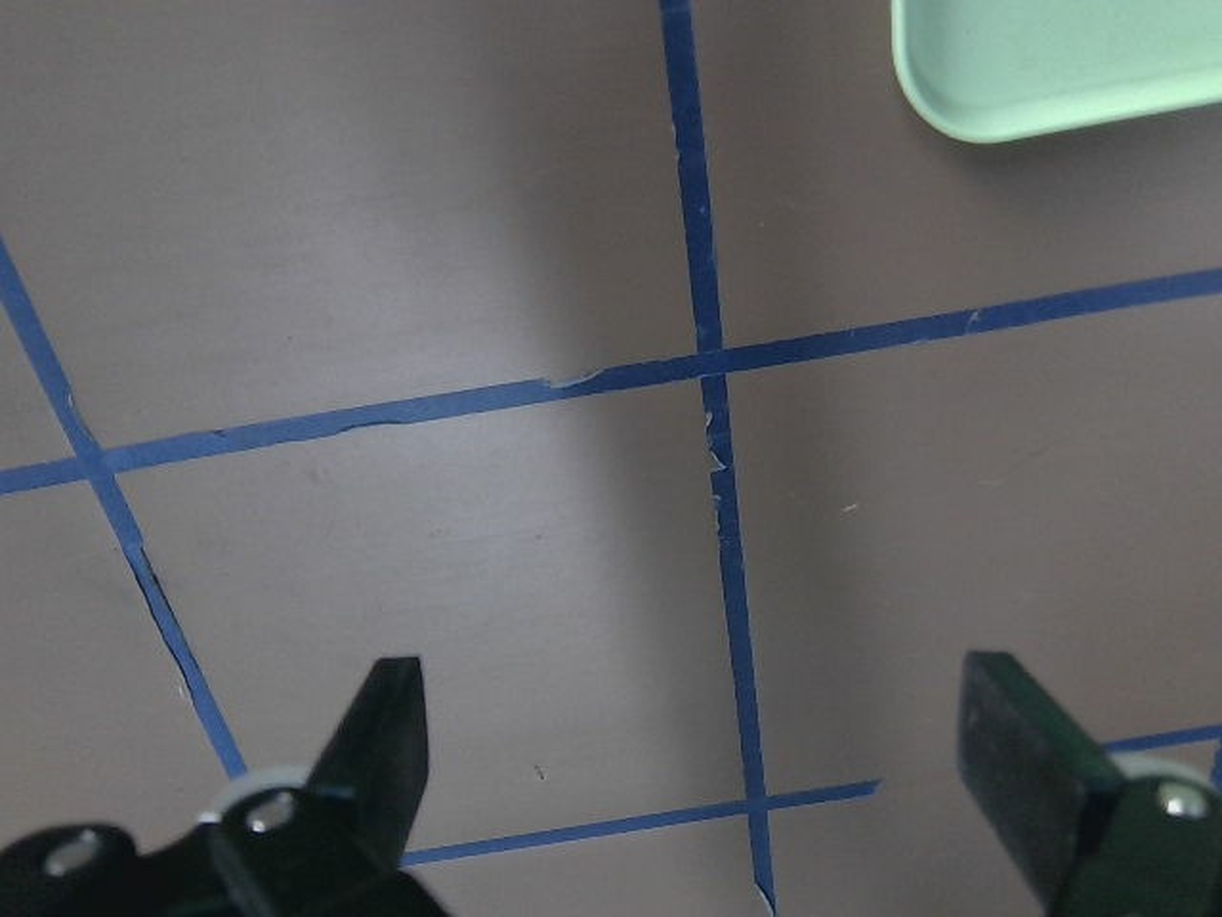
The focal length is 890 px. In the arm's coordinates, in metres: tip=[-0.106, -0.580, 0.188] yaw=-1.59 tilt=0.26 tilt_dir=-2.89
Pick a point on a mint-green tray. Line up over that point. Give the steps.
Mint-green tray: pixel (990, 71)
Spot straight below the gripper: (630, 334)
Error right in the image ≈ 0.122 m
Error up in the image ≈ 0.087 m
Image right, in the arm's axes = (cos(yaw), sin(yaw)) = (cos(-1.59), sin(-1.59)) = (-0.019, -1.000)
Image up, in the arm's axes = (-sin(yaw), cos(yaw)) = (1.000, -0.019)
Move = error right * image right + error up * image up = 0.122 * (-0.019, -1.000) + 0.087 * (1.000, -0.019) = (0.085, -0.124) m
Goal = tip + move = (-0.106, -0.580) + (0.085, -0.124) = (-0.021, -0.704) m
Length of the move = sqrt(0.085^2 + (-0.124)^2) = 0.150 m
Lined up before moving (within 0.02 m)? 0.150 >= 0.02, so no
